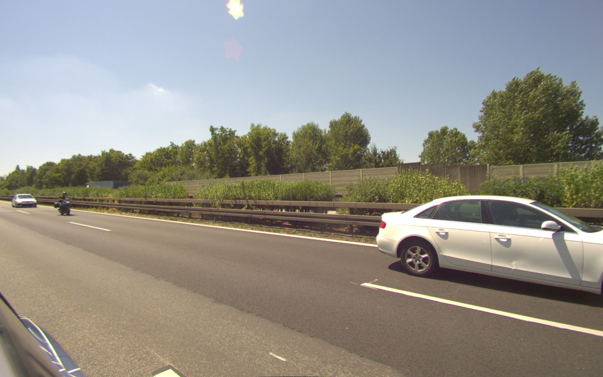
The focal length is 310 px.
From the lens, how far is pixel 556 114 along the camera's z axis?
97.1 ft

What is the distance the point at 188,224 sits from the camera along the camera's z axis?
48.9ft

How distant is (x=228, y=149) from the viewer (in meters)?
58.5

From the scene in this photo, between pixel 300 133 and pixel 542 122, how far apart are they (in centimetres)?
3164

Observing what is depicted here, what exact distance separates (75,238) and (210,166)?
56.7 metres

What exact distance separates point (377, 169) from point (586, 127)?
19916 mm

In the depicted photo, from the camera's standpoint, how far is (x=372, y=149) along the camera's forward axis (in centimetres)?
3714

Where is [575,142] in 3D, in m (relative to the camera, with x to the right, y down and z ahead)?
(26.99, -4.20, 30.39)

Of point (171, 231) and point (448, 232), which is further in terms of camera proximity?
point (171, 231)

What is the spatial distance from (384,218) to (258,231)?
717cm

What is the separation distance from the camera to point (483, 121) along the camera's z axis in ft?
110

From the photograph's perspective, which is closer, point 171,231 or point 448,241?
point 448,241

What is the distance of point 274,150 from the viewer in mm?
49526

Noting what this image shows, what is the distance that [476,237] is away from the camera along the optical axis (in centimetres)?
509

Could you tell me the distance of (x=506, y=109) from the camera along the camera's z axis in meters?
31.2

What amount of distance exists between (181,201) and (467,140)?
121 feet

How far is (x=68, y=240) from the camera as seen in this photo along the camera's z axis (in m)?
10.1

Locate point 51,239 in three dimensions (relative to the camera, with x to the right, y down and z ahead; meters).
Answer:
(-8.08, 1.68, 10.32)

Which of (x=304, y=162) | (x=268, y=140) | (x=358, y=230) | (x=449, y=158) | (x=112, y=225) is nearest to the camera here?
(x=358, y=230)

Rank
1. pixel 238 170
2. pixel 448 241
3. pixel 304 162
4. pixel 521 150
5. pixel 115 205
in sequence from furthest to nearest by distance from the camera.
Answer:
pixel 238 170 > pixel 304 162 > pixel 521 150 > pixel 115 205 > pixel 448 241

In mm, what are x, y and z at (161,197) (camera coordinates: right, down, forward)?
(-8629, 643, 19961)

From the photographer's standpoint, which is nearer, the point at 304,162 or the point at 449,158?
the point at 449,158

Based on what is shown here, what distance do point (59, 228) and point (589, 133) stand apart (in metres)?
41.0
